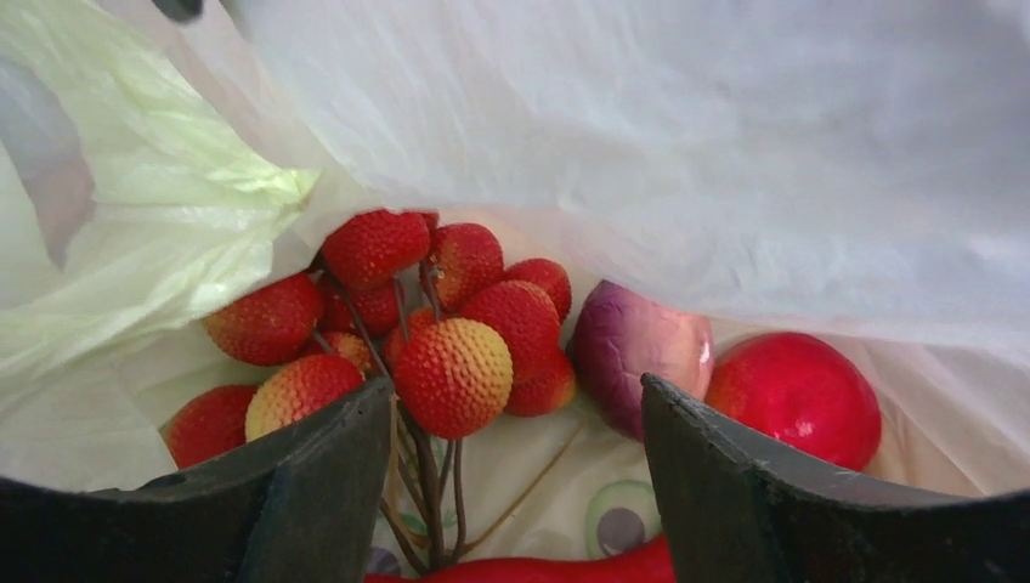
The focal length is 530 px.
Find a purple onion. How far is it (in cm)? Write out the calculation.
Pixel: (638, 346)
Opposite edges: (570, 340), (705, 392)
Apparent size = sqrt((705 - 570)^2 + (392 - 340)^2) = 145 px
True size ≈ 6.0 cm
Depth = focal length * true size / apparent size = 530 * 6.0 / 145 = 21.9 cm
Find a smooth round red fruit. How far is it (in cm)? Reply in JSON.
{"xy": [796, 395], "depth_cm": 21.4}
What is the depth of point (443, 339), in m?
0.171
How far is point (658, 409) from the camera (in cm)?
13.3
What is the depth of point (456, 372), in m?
0.167
